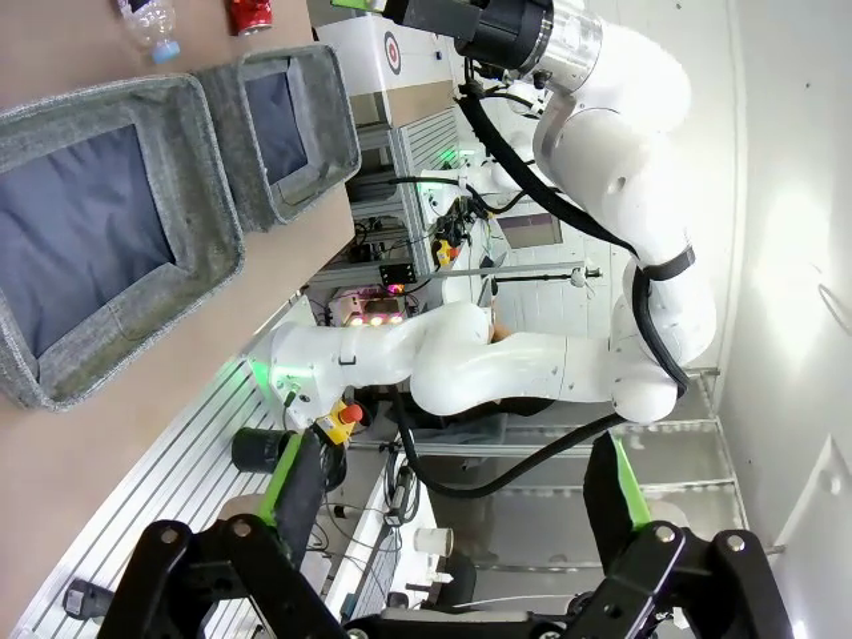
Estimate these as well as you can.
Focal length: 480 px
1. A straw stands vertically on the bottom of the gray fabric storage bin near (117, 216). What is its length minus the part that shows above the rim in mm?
75
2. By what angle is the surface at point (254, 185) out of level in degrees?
83
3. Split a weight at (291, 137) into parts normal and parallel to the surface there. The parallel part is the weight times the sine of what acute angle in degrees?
2
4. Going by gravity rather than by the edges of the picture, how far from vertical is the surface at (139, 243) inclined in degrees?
88
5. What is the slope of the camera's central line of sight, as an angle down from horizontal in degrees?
16
